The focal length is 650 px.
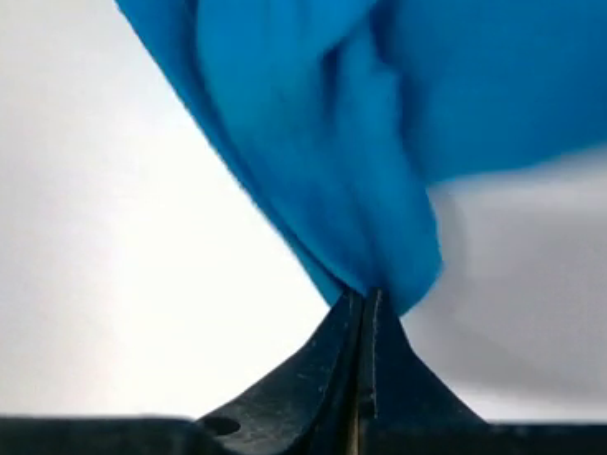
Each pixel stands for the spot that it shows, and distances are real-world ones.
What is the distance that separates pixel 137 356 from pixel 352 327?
85mm

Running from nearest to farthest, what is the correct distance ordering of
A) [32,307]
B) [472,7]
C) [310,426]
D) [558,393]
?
[310,426] < [472,7] < [558,393] < [32,307]

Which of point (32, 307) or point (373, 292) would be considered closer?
point (373, 292)

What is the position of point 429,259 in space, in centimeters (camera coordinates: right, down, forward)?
(3.0, 0.8, 15.0)

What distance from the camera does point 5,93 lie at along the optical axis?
16.6 centimetres

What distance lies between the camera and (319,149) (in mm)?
145

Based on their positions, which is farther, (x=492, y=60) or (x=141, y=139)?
(x=141, y=139)

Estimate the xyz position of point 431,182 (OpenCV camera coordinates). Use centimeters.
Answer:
(2.9, -1.0, 14.7)

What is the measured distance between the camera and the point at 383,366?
99 millimetres

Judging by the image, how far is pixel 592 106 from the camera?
5.21 inches

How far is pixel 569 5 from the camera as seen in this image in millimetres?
126

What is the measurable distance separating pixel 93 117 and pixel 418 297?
89mm

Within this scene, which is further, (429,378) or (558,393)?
(558,393)

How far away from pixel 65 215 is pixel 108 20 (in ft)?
0.167

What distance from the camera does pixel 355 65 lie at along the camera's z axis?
0.138m

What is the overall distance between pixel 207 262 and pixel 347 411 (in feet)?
0.288

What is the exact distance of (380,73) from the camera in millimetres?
138

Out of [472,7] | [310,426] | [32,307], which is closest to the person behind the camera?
[310,426]

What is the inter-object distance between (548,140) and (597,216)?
0.072 feet

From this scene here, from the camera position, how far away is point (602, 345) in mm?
151

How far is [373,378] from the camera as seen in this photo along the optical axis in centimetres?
9.4

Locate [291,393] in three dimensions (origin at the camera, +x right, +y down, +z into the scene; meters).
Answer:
(-0.002, 0.023, 0.090)

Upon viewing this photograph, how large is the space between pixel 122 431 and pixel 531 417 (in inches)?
5.89
